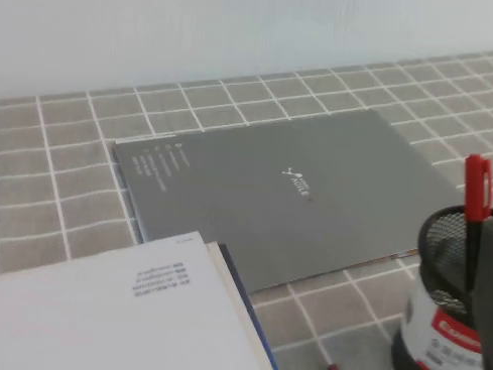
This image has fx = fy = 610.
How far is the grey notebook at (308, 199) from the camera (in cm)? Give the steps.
True size ≈ 29.2 cm
Endpoints: (139, 223), (448, 181)
Size in the image = sqrt((448 - 139)^2 + (223 - 181)^2) = 312 px
Distance from the camera = focal length * true size / size in the image = 610 * 29.2 / 312 = 57.1 cm
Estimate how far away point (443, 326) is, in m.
0.356
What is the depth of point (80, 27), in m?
0.604
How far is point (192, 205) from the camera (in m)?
0.522
